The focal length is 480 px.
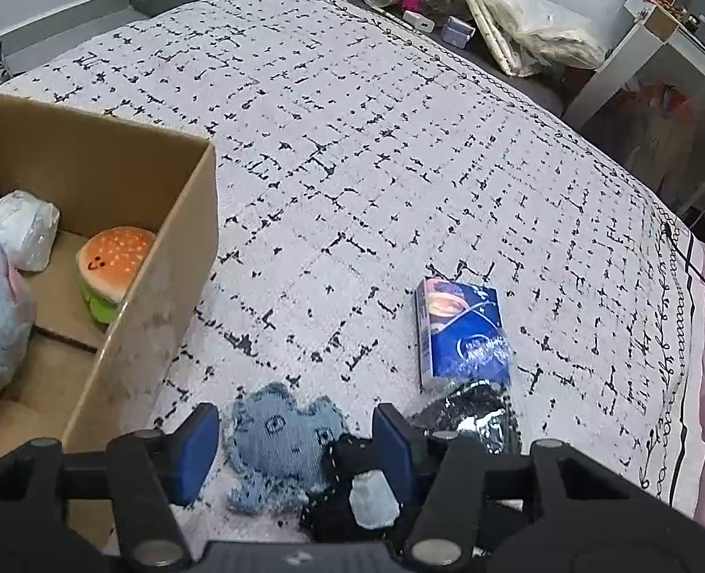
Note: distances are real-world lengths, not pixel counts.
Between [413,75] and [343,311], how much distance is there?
35.2 centimetres

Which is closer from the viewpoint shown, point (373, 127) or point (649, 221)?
point (373, 127)

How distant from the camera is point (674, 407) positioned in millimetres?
343

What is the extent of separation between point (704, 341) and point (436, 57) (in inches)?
18.55

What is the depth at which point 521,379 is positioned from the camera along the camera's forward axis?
28.7 centimetres

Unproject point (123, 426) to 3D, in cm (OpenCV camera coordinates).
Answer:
(-8.5, 5.3, 15.9)

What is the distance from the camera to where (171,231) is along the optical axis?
0.168 m

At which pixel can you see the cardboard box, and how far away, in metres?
(174, 256), 0.180 metres

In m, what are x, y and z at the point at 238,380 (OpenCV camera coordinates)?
(-0.059, 0.049, 0.241)

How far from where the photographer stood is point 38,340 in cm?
21.0

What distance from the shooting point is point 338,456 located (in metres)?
0.202

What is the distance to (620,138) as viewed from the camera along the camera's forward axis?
81.7 centimetres

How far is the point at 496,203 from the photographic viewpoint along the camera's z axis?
0.404 m

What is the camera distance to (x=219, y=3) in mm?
490

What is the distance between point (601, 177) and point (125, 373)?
1.785 feet

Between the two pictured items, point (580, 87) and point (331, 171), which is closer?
point (331, 171)

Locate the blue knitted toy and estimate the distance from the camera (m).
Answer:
(279, 449), 0.205 m

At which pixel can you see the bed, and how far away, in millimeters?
(366, 161), 375 millimeters

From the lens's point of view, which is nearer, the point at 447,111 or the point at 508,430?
the point at 508,430

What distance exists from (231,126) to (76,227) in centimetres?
15.6
